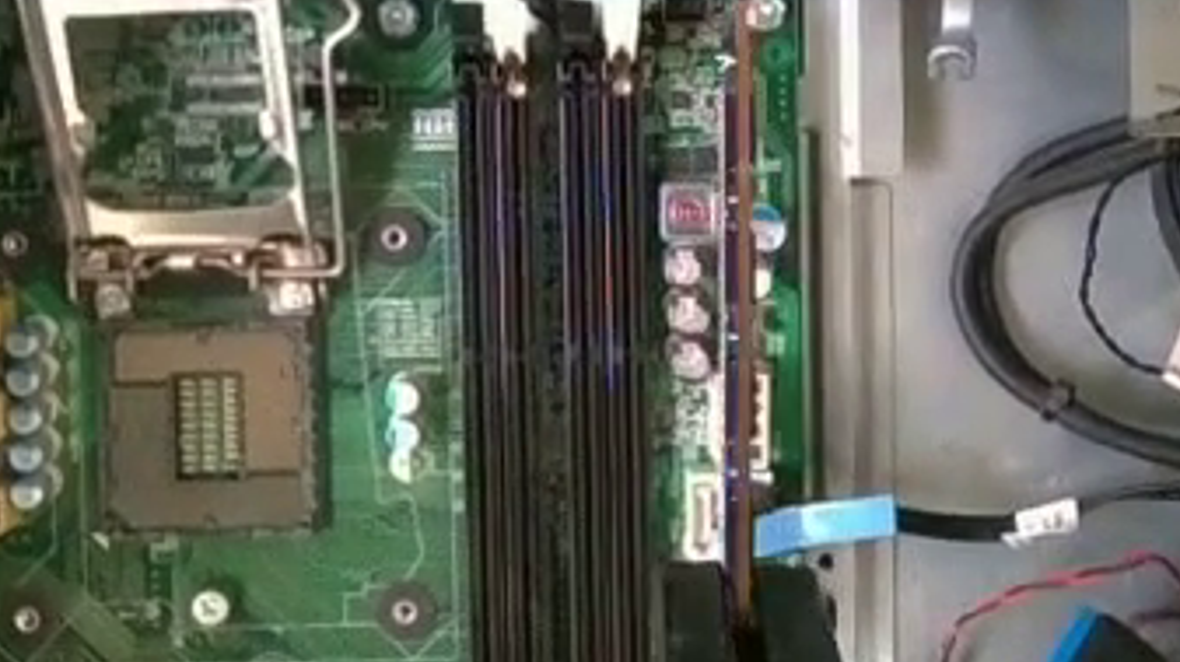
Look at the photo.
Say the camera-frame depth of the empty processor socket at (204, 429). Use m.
0.274 metres
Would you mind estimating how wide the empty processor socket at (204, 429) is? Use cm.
4.1 centimetres
